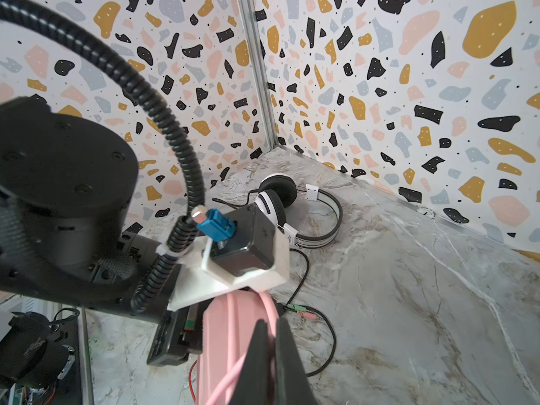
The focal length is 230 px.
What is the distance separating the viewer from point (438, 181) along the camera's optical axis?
0.50 metres

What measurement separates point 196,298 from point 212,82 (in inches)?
27.54

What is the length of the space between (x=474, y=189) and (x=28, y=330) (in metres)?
0.82

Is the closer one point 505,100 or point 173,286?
point 173,286

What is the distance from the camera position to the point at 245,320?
0.14 meters

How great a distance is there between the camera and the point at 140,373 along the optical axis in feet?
1.33

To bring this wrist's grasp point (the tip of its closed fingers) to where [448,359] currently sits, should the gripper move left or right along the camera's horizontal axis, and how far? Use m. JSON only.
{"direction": "right", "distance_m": 0.263}

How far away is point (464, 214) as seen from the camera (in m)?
0.49

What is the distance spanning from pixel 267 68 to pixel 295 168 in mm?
324

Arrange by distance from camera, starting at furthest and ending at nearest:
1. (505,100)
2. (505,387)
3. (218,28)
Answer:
(218,28)
(505,100)
(505,387)

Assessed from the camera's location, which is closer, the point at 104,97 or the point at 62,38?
the point at 62,38

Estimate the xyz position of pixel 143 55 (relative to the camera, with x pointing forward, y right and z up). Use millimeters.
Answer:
(584, -324, 355)

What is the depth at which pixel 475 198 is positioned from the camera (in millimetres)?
459

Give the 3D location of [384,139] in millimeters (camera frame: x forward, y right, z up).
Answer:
(551, 280, 145)

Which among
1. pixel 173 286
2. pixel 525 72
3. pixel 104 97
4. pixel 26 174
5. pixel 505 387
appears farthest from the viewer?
pixel 104 97

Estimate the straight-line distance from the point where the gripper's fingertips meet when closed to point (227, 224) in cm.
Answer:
5.7

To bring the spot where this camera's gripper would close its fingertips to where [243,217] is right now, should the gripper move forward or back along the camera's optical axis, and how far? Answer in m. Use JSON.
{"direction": "forward", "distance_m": 0.039}

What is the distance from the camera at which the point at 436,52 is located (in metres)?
0.39

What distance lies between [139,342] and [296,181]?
1.730ft

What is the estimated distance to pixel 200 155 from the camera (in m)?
0.78

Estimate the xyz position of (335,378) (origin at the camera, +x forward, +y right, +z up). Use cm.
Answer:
(34.4, 9.9, -24.8)

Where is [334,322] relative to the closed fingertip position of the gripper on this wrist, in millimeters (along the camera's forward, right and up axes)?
(303, 114, -147)

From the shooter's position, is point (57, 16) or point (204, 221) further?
point (204, 221)

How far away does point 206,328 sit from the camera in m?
0.15

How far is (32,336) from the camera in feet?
1.19

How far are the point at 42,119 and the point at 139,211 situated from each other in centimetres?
69.2
